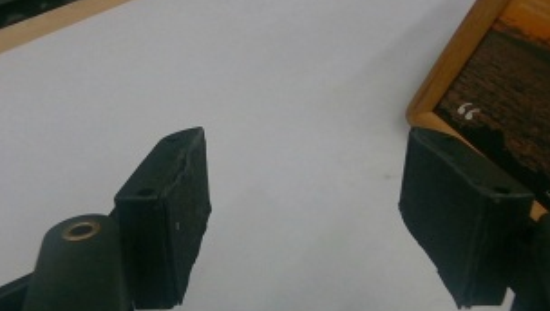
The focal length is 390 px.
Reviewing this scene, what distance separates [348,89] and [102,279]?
0.228 metres

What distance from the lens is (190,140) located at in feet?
0.327

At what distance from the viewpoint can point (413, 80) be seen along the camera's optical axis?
0.893ft

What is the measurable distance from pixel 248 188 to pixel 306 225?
37 mm

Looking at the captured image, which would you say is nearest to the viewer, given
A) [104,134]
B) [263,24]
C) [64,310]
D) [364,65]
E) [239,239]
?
[64,310]

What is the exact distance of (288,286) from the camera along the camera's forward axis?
16.2 centimetres

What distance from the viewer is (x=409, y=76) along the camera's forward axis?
0.902ft

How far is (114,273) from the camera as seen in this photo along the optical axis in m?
0.062

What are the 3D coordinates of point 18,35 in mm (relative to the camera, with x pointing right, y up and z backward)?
(-241, 113, -377)

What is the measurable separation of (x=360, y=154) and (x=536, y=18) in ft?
0.339

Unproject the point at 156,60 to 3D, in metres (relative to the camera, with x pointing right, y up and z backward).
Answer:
(-0.089, 0.071, -0.301)

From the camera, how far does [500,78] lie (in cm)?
19.4

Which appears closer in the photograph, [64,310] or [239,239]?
[64,310]

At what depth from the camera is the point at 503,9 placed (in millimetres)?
190

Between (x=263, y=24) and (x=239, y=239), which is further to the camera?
(x=263, y=24)

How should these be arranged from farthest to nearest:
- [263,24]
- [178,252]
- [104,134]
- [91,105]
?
[263,24] → [91,105] → [104,134] → [178,252]

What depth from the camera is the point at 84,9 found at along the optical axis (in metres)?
0.416

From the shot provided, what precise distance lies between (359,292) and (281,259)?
0.118 ft

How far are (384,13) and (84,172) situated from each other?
10.85 inches

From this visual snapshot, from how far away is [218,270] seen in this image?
16.9cm

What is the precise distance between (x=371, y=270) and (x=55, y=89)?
0.802ft

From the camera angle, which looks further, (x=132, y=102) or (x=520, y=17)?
(x=132, y=102)

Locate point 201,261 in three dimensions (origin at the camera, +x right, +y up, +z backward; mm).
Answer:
(-32, -47, -173)
